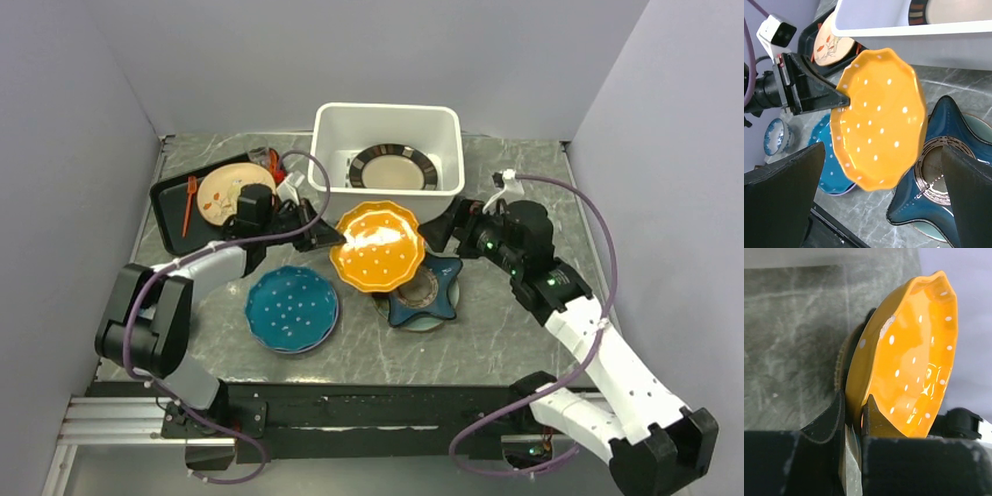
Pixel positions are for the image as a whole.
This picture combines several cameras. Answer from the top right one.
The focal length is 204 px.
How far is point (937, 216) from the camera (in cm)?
30.1
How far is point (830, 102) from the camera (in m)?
0.34
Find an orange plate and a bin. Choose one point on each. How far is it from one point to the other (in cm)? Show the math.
Orange plate: pixel (880, 119), depth ≈ 28.7 cm
Bin: pixel (951, 46), depth ≈ 28.3 cm
Offset in the image plane ≈ 14.2 cm
Depth offset = 28.7 - 28.3 = 0.4 cm
Straight-line distance = √(offset in the image plane² + depth offset²) = √(14.2² + 0.4²) = 14.2 cm
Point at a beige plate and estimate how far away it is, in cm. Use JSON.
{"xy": [835, 43], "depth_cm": 63.0}
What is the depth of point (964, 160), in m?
0.10
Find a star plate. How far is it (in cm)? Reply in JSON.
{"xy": [979, 148], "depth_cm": 28.0}
